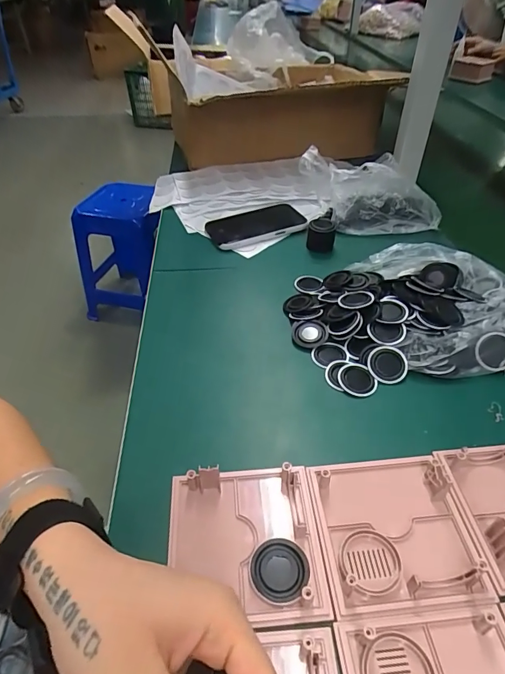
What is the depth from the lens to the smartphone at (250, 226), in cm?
64.7
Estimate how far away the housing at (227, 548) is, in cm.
29.5
